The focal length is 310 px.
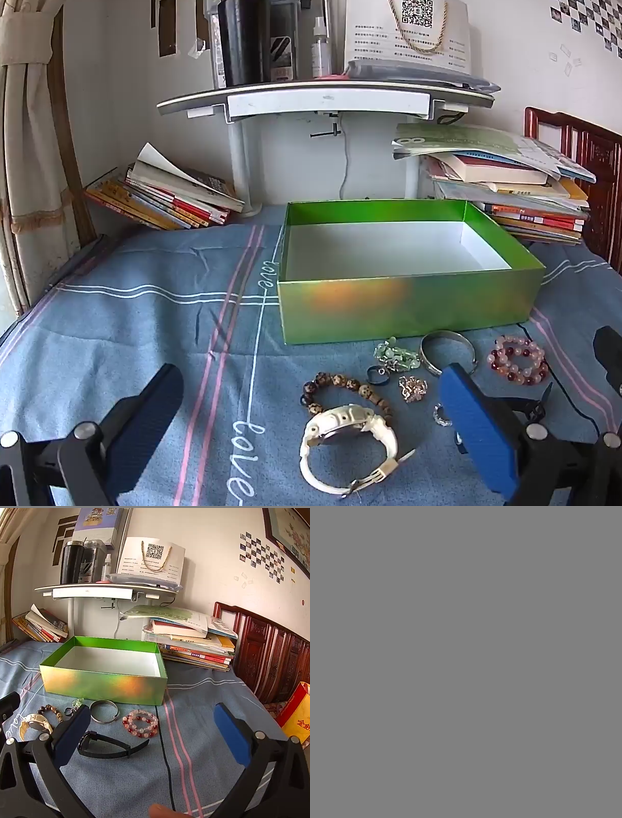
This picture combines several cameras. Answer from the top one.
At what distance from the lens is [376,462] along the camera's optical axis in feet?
0.587

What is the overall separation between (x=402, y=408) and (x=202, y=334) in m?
0.213

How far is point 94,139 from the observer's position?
0.523 m

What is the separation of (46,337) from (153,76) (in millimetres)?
563

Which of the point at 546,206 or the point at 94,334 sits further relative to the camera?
the point at 546,206

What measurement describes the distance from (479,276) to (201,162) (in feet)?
1.967

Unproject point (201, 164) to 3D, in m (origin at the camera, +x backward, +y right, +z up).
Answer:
(-0.649, -0.242, 0.199)

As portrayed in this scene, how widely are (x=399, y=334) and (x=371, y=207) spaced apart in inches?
8.08

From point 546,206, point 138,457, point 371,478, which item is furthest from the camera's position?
point 546,206

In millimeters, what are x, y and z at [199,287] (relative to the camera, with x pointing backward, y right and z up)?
(-388, -145, -44)

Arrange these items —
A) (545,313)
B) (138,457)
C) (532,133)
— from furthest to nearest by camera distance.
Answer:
(532,133) → (545,313) → (138,457)

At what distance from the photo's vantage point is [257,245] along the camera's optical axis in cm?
48.5

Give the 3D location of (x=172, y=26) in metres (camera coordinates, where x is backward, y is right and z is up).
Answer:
(-0.498, -0.296, 0.499)

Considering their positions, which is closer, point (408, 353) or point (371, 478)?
point (371, 478)

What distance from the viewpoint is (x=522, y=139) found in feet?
1.476

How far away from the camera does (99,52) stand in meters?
0.476

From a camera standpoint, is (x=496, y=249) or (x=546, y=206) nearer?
(x=496, y=249)

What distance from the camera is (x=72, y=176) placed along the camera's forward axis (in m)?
0.441

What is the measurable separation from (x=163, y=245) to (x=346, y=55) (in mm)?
455

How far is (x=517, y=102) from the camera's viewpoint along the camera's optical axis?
0.572m

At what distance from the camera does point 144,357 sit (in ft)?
0.902

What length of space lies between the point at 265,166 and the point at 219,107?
0.300 metres

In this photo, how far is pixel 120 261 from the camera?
465 millimetres
